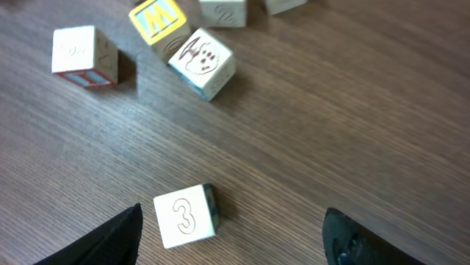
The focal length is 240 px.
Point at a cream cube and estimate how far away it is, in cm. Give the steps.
Position in the image: (203, 61)
Opposite edges: (184, 45), (226, 83)
Size in pixels = √((226 - 184)² + (83 - 45)²) = 57 px
Actual size ≈ 3.7 cm
Depth = focal length · actual size / size in pixels = 240 · 3.7 / 57 = 15.6 cm
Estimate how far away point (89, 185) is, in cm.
17.1
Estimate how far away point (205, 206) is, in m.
0.135
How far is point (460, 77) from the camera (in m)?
0.169
